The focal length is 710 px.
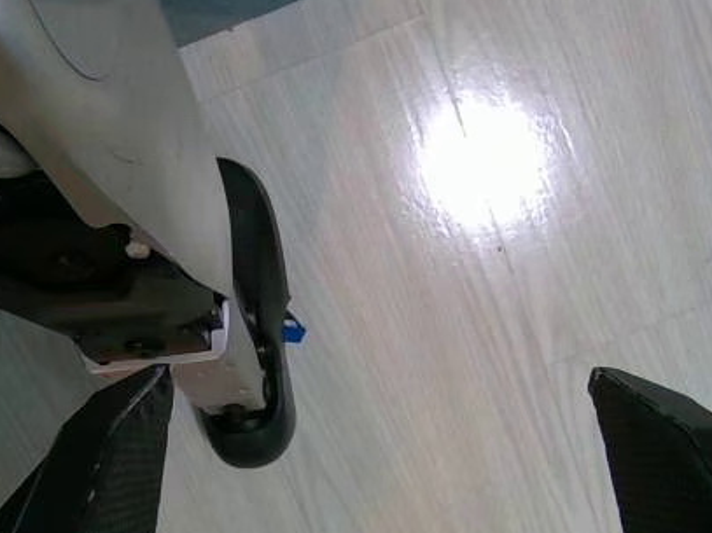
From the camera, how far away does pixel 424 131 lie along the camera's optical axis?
47.4 cm

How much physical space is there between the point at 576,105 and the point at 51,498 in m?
0.46

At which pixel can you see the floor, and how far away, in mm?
(551, 186), 483 mm

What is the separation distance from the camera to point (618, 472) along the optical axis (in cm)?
10.8

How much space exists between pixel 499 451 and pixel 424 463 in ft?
0.18

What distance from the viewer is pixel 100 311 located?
0.23 m

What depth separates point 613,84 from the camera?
0.48m

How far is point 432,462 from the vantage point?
492 mm

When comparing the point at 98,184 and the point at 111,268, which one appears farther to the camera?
the point at 111,268

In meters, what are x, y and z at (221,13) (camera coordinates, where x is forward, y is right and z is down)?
(0.456, -0.087, -0.162)

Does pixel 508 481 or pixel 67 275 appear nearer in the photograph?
pixel 67 275

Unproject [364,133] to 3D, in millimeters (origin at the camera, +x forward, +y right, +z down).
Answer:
(471, 5, -87)

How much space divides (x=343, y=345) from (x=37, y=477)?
0.41m

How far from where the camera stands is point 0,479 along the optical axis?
459 millimetres

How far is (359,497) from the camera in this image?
0.49 m

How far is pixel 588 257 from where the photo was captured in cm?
48.8

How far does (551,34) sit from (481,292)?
17.6 cm

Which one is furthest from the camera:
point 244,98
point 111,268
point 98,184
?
point 244,98
